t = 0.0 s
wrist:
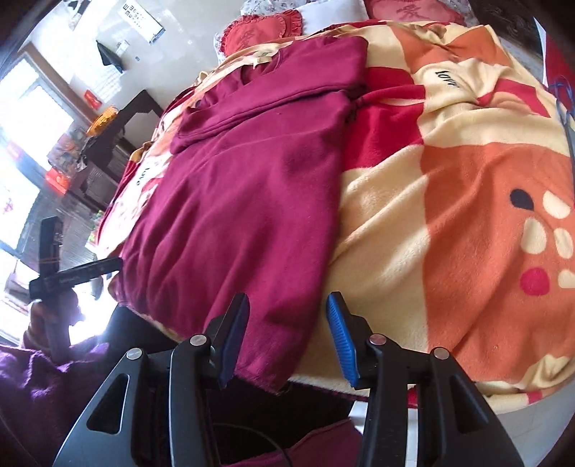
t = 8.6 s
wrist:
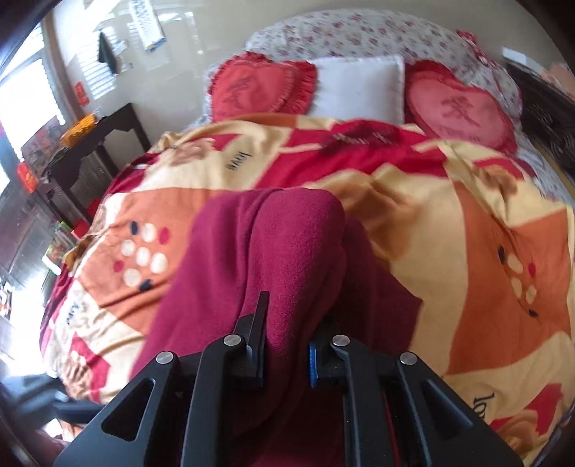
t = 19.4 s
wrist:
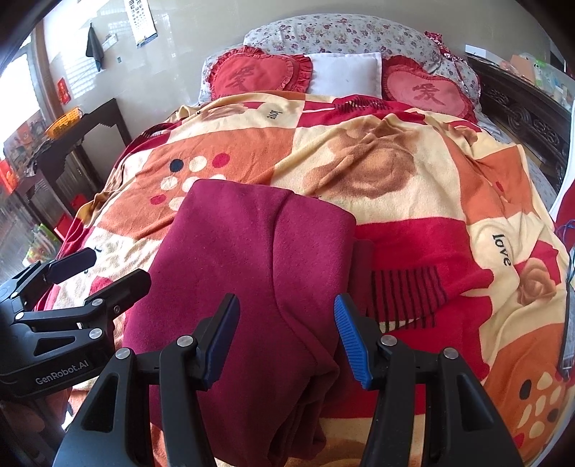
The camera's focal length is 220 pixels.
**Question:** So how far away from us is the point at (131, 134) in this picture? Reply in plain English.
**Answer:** I'd estimate 132.2cm.

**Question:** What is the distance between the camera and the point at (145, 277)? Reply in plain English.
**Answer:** Approximately 12.3cm.

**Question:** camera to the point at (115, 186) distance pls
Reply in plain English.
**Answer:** Roughly 41.1cm from the viewpoint.

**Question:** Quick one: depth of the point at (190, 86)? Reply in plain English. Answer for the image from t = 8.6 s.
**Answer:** The point at (190, 86) sits about 102.1cm away.

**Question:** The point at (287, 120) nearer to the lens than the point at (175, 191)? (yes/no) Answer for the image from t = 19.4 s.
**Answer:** No.

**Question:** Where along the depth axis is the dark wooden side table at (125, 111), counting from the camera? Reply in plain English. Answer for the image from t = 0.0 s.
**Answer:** 118.3cm.

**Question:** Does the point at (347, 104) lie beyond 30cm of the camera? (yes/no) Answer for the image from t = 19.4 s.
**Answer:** Yes.

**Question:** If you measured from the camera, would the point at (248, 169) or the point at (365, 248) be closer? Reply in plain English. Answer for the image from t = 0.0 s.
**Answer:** Closer: the point at (365, 248)

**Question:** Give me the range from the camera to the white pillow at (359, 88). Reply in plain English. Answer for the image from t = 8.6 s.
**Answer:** It's about 49.7cm away.

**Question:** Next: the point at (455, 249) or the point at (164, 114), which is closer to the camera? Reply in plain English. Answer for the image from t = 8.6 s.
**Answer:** The point at (455, 249), by the look of it.

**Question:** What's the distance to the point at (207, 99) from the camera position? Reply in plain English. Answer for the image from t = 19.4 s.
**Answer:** The depth is 82.4cm.

